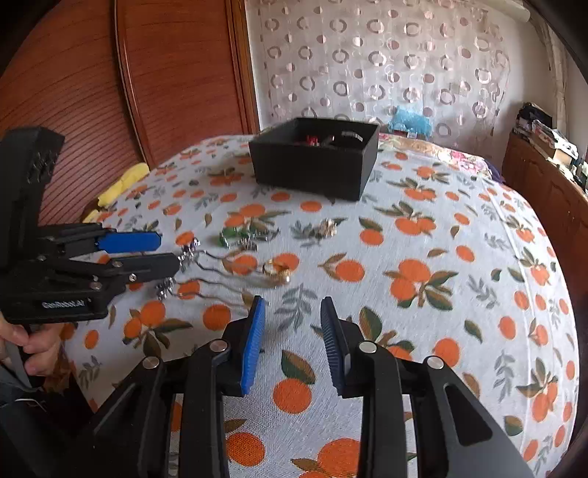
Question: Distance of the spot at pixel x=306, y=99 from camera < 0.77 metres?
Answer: no

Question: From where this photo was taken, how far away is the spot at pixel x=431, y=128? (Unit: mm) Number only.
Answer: 1460

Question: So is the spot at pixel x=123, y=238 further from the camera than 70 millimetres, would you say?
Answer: yes

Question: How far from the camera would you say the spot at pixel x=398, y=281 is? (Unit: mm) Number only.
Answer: 153

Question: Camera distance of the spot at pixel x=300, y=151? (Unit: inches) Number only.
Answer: 8.3

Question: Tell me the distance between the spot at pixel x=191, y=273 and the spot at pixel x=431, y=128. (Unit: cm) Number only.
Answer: 207.8

